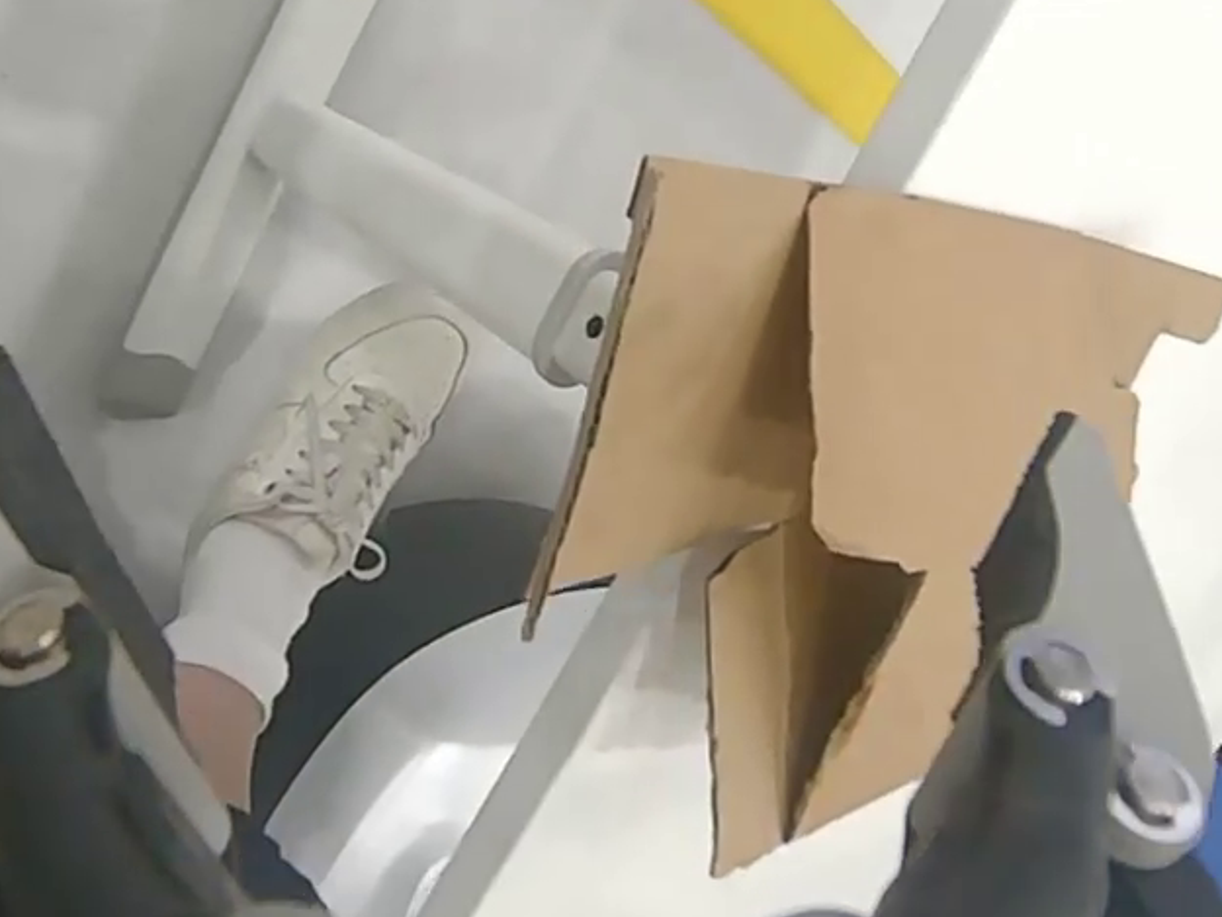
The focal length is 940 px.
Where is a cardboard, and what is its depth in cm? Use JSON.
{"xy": [839, 380], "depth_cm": 17.6}
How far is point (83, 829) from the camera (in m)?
0.07
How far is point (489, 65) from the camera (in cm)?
79.6
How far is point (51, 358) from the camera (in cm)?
68.8
